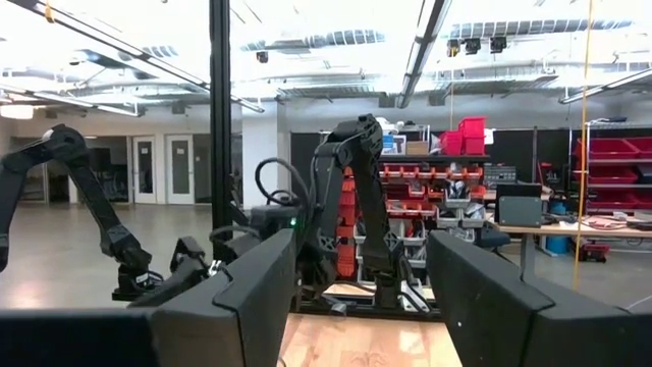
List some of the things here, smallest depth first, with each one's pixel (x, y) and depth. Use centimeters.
1. wooden desk: [309, 341], 58.7 cm
2. red plastic bin: [470, 126], 212.6 cm
3. red plastic bin: [472, 146], 212.7 cm
4. red plastic bin: [451, 141], 218.5 cm
5. metal shelving rack: [426, 169], 223.5 cm
6. cardboard box: [413, 148], 229.0 cm
7. wooden desk: [527, 243], 231.1 cm
8. cardboard box: [392, 144], 231.6 cm
9. red plastic bin: [644, 199], 352.1 cm
10. red plastic bin: [615, 200], 357.4 cm
11. red plastic bin: [643, 145], 366.7 cm
12. red plastic bin: [597, 175], 367.0 cm
13. red plastic bin: [599, 148], 377.4 cm
14. blue bucket: [556, 245], 383.2 cm
15. white door: [144, 180], 500.5 cm
16. white door: [179, 149], 507.4 cm

